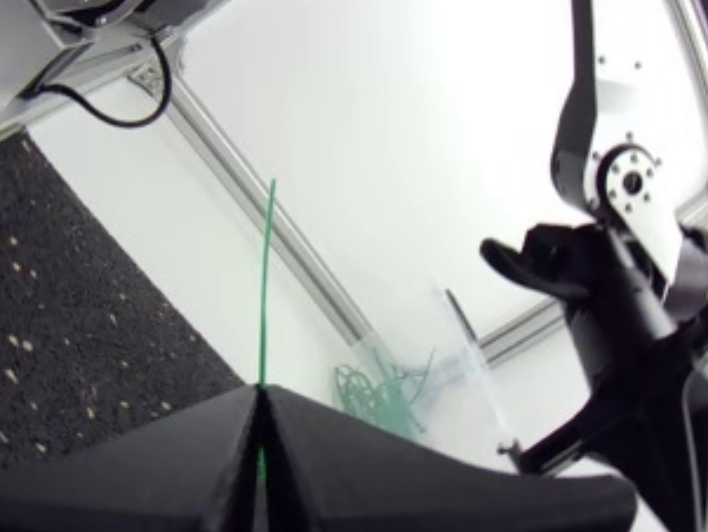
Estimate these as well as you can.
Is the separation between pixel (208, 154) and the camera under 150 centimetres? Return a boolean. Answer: true
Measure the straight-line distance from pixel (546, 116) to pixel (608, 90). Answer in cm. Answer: 54.0 centimetres
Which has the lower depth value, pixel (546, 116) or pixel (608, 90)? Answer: pixel (608, 90)
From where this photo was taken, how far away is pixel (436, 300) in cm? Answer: 65.0 centimetres
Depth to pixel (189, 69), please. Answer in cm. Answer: 66.7 centimetres
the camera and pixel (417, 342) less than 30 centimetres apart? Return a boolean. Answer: false
